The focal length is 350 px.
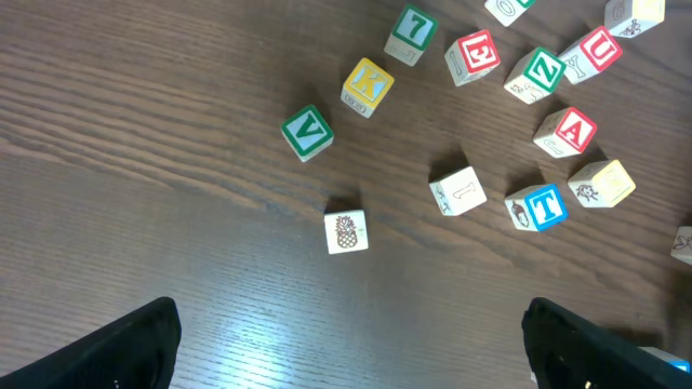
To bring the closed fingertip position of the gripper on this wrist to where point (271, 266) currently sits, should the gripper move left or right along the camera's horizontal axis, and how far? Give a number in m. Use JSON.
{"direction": "left", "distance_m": 0.062}

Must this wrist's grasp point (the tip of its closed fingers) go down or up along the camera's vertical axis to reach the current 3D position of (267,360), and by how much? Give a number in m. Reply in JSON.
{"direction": "down", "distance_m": 0.101}

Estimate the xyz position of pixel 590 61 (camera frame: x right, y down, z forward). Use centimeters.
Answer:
(20.3, -11.2, 29.1)

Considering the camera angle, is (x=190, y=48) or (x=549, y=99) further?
(x=549, y=99)

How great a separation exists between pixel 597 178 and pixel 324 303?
9.73 inches

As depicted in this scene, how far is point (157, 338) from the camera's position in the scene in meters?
0.087

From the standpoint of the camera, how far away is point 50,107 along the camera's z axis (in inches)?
10.84

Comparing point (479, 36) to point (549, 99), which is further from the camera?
point (549, 99)

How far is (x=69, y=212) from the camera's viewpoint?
0.273 meters

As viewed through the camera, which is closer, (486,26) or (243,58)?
(243,58)

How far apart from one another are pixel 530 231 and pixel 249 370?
0.876 ft

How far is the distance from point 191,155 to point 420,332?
240 mm

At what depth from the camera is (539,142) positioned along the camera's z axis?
0.310 metres

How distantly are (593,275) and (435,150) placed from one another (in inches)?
7.25

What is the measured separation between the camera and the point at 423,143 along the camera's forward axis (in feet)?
0.999

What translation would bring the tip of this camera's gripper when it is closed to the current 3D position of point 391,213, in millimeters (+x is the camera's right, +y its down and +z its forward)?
(38, -18, 204)

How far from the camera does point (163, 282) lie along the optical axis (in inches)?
10.95

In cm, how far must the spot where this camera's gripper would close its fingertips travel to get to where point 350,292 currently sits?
20.3

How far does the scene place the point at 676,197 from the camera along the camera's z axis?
12.90 inches

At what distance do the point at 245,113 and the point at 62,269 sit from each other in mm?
188

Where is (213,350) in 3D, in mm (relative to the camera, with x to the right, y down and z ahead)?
(-108, 125, 280)

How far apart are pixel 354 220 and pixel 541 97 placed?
7.58 inches

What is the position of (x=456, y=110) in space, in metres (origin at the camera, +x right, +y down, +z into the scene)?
(0.095, -0.074, 0.309)

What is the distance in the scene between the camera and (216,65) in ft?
0.951

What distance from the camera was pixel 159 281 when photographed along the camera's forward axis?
0.278 m
